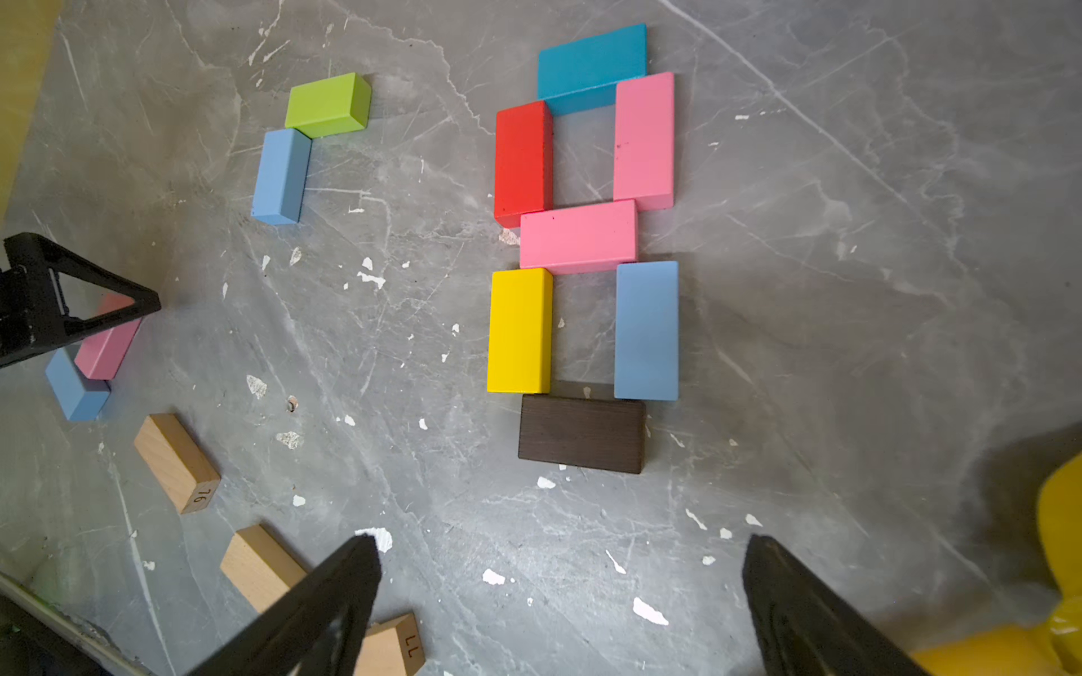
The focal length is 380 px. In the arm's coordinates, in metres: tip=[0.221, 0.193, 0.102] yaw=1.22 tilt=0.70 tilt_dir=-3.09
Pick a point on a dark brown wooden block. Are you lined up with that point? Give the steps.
Dark brown wooden block: at (582, 434)
Spot straight below the gripper: (616, 487)
Error right in the picture ≈ -0.013 m
Error up in the picture ≈ 0.024 m
Picture right, in the arm's axes = (cos(yaw), sin(yaw)) = (cos(1.22), sin(1.22)) = (0.344, 0.939)
Picture up, in the arm's axes = (-sin(yaw), cos(yaw)) = (-0.939, 0.344)
Move = error right × picture right + error up × picture up = -0.013 × (0.344, 0.939) + 0.024 × (-0.939, 0.344) = (-0.027, -0.004) m
New position = tip + move = (0.221, 0.193) + (-0.027, -0.004) = (0.194, 0.189) m
Distance to move = √((-0.027)² + (-0.004)²) = 0.027 m
Lined up (within 0.02 m)? 0.027 ≥ 0.02, so no
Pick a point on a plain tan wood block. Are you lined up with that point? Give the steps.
Plain tan wood block: at (176, 459)
Spot straight below the gripper: (616, 487)
Error right in the picture ≈ -0.295 m
Error up in the picture ≈ 0.002 m
Picture right, in the arm's axes = (cos(yaw), sin(yaw)) = (cos(1.22), sin(1.22)) = (0.344, 0.939)
Picture up, in the arm's axes = (-sin(yaw), cos(yaw)) = (-0.939, 0.344)
Move = error right × picture right + error up × picture up = -0.295 × (0.344, 0.939) + 0.002 × (-0.939, 0.344) = (-0.103, -0.276) m
New position = tip + move = (0.221, 0.193) + (-0.103, -0.276) = (0.118, -0.083) m
Distance to move = √((-0.103)² + (-0.276)²) = 0.295 m
Lined up (within 0.02 m)? 0.295 ≥ 0.02, so no
